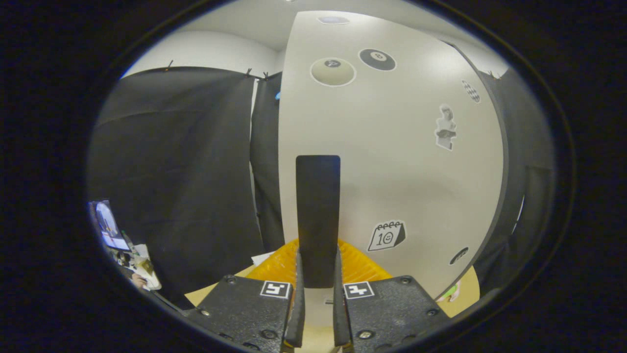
The surface at (334, 63) and the white shoe cabinet door located at (392, 162) sit about 6.5 inches from each other.
The camera is separated from the surface at (333, 85) by 6.3 inches.
In this image, the depth of the white shoe cabinet door located at (392, 162) is roughly 6.5 inches.
The estimated depth of the surface at (378, 84) from the camera is 6.0 inches.
The estimated depth of the surface at (316, 67) from the camera is 6.1 inches.
From the lens, the surface at (311, 152) is about 6.7 inches away.
